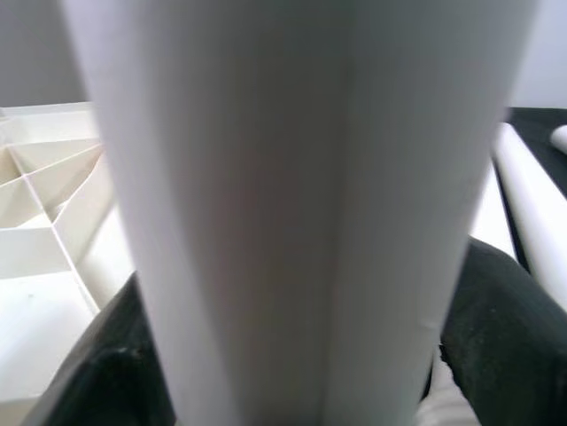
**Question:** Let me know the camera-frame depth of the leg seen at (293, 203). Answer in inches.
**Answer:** It's about 1.9 inches away.

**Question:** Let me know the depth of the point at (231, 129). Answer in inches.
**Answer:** It's about 1.8 inches away.

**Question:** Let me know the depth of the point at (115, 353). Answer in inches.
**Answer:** It's about 2.3 inches away.

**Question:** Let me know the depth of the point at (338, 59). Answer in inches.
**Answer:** It's about 1.6 inches away.

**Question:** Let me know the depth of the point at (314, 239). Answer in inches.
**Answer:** It's about 2.0 inches away.

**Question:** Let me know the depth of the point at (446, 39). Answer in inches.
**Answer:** It's about 1.7 inches away.

